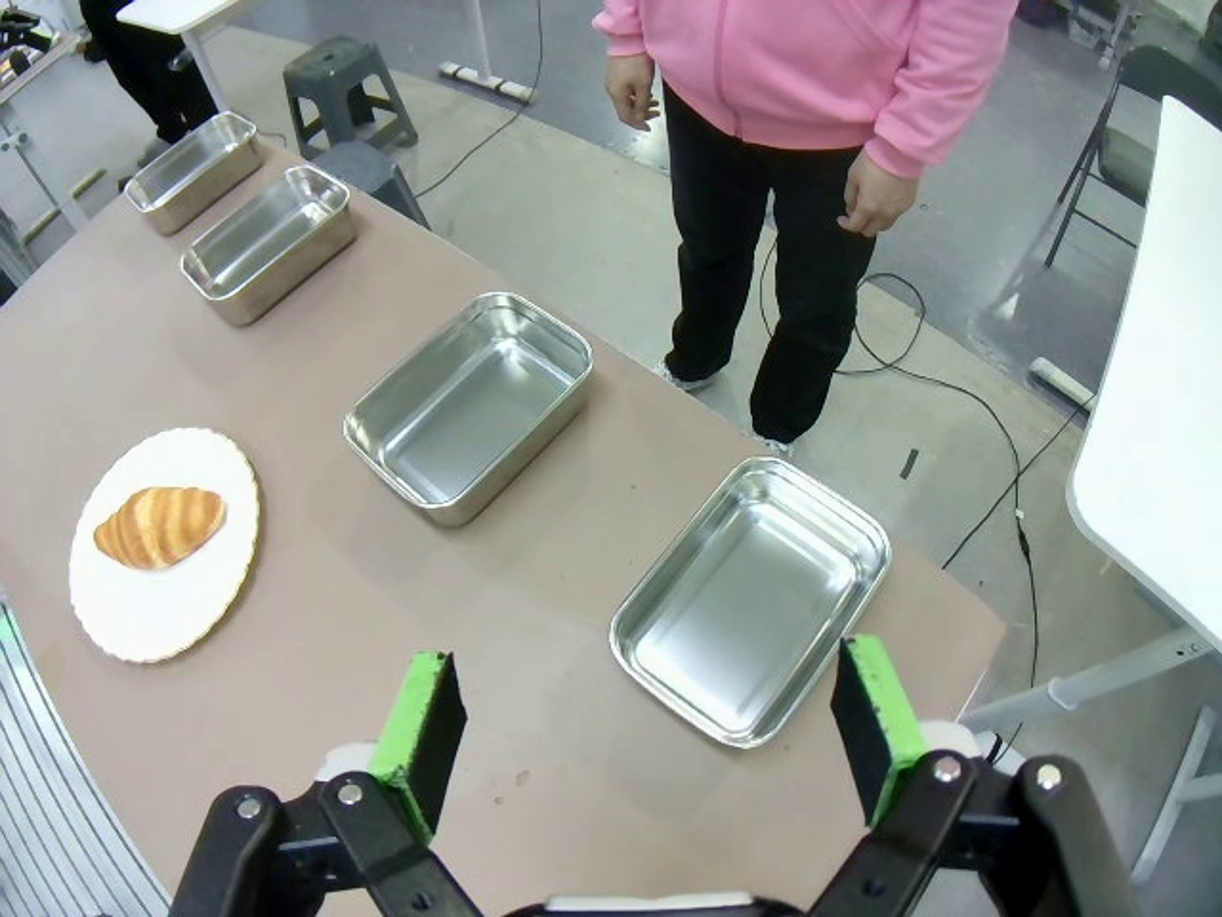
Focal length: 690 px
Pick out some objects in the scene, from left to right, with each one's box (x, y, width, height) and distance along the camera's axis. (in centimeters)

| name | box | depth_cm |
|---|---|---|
| white plate | [69, 428, 191, 235] | 48.1 |
| croissant | [94, 487, 131, 82] | 48.4 |
| shallow metal tray | [124, 111, 138, 124] | 75.7 |
| shallow metal tray | [181, 166, 174, 159] | 67.3 |
| gray plastic stool | [283, 36, 135, 124] | 173.9 |
| gray plastic stool | [315, 141, 117, 90] | 144.0 |
| shallow metal tray | [344, 292, 248, 233] | 56.6 |
| white table | [439, 0, 98, 105] | 228.7 |
| shallow metal tray | [611, 458, 279, 291] | 48.4 |
| white table | [964, 97, 258, 784] | 52.7 |

